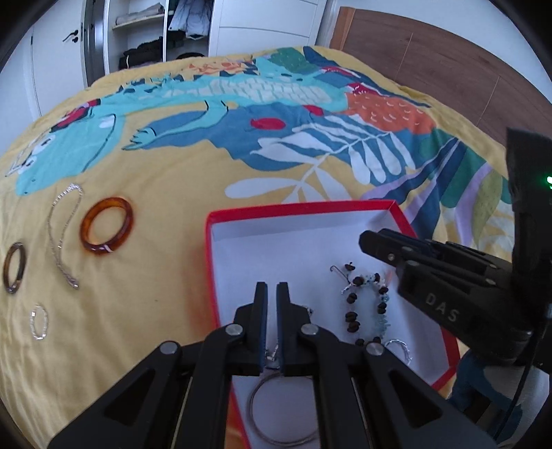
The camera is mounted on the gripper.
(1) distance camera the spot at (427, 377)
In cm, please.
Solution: 14
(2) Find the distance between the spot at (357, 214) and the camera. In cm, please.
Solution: 22
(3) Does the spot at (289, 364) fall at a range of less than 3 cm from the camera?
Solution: no
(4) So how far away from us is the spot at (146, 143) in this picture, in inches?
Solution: 10
